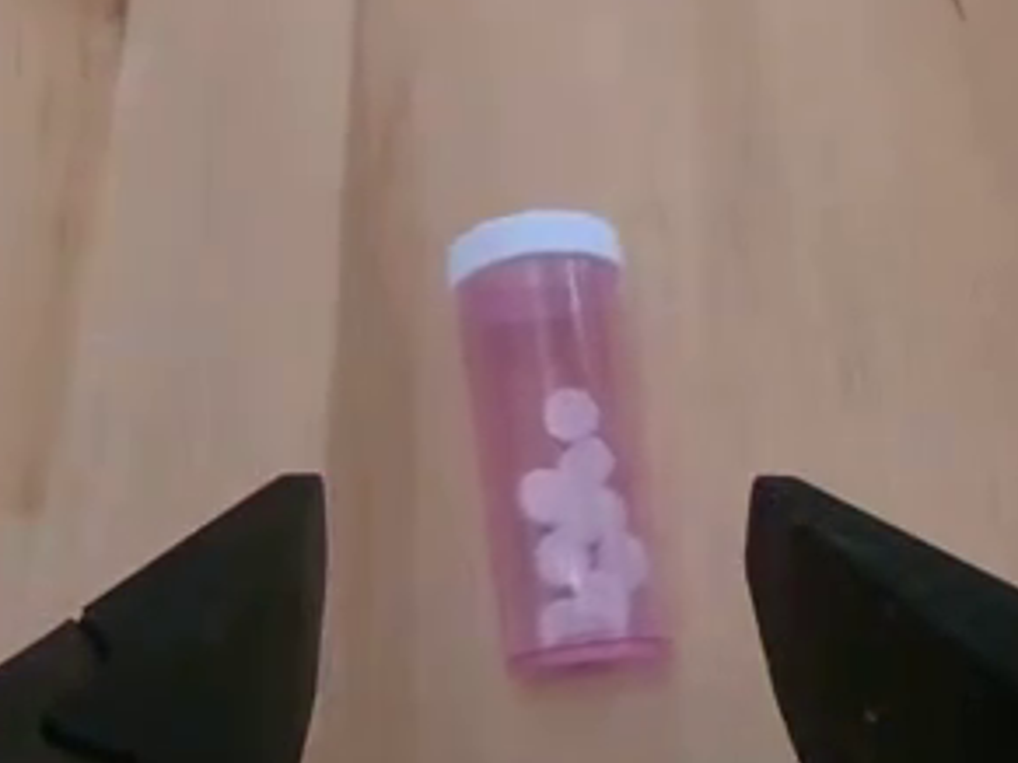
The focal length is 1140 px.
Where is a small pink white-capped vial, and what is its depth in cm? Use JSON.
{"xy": [540, 257], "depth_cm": 16.3}
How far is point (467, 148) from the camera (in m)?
0.199
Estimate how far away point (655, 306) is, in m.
0.182
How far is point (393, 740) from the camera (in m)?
0.160
